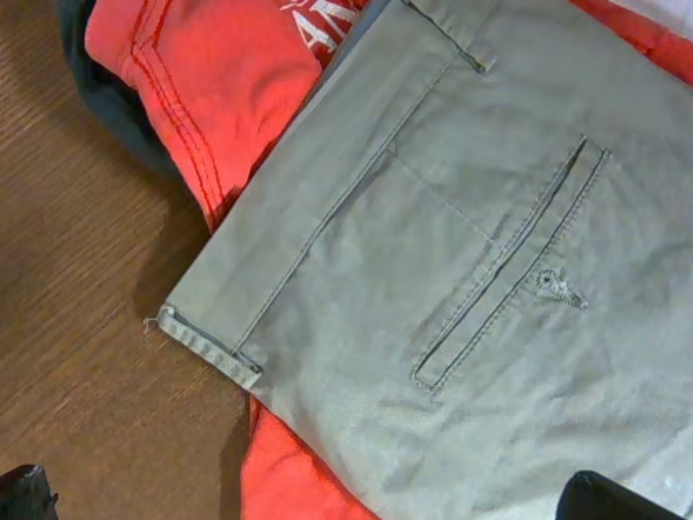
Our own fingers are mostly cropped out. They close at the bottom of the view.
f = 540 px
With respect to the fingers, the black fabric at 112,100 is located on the left.
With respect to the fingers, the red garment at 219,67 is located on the left.
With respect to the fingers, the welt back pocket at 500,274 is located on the right.
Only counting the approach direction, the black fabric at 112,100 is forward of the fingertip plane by 15.3 centimetres.
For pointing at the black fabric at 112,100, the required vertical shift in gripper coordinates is up.
